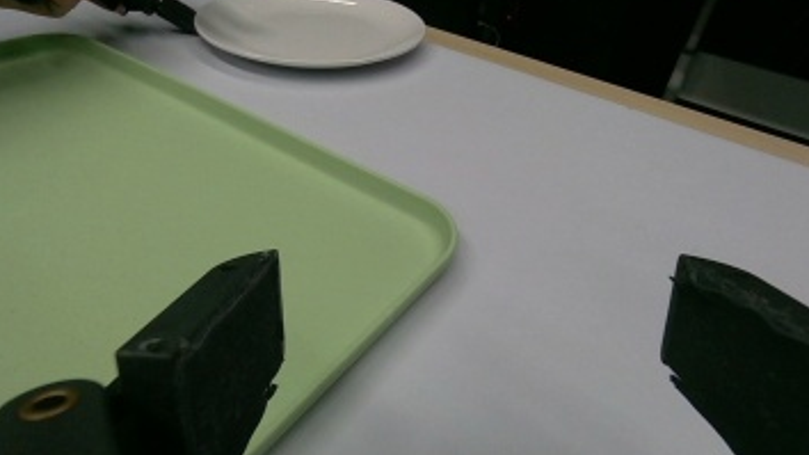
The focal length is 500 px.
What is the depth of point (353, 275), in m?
0.235
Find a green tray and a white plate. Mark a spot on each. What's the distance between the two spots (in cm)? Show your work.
Green tray: at (119, 181), depth ≈ 27.2 cm
White plate: at (316, 28), depth ≈ 46.0 cm
Gap in the image plane ≈ 17.9 cm
Depth gap = 46.0 - 27.2 = 18.8 cm
Distance = sqrt(gap in the image plane^2 + depth gap^2) = sqrt(17.9^2 + 18.8^2) = 26.0 cm
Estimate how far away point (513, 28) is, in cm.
169.4
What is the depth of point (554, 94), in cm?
39.8
